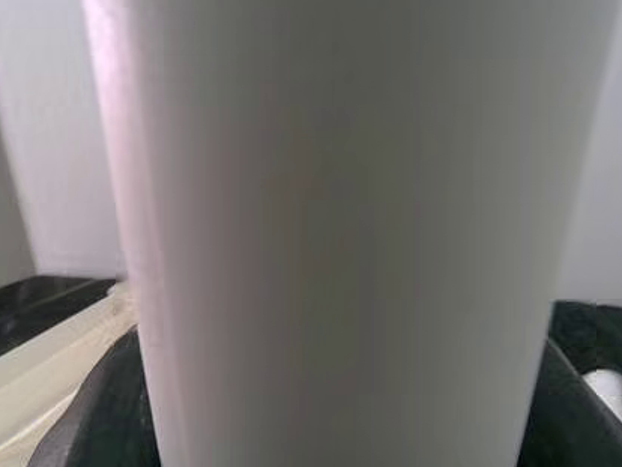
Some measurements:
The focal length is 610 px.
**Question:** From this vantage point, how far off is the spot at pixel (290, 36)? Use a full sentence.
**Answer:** The distance between the camera and the spot at pixel (290, 36) comes out to 4.9 centimetres.

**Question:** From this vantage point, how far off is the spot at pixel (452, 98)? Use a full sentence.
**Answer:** The distance between the camera and the spot at pixel (452, 98) comes out to 5.2 centimetres.

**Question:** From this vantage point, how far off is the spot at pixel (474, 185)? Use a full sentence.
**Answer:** The distance between the camera and the spot at pixel (474, 185) comes out to 5.5 centimetres.

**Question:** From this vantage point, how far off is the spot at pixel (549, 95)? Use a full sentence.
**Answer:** The distance between the camera and the spot at pixel (549, 95) comes out to 5.4 centimetres.

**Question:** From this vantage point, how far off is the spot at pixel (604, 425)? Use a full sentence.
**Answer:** The distance between the camera and the spot at pixel (604, 425) comes out to 6.3 centimetres.

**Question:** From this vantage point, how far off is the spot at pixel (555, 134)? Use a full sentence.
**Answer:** The distance between the camera and the spot at pixel (555, 134) comes out to 5.6 centimetres.

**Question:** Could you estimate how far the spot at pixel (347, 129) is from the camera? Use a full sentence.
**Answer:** From the viewpoint of this photo, the spot at pixel (347, 129) is 5.2 centimetres away.

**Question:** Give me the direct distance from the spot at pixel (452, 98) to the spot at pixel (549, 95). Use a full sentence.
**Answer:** In the real scene, the spot at pixel (452, 98) and the spot at pixel (549, 95) are separated by 0.9 centimetres, point to point.

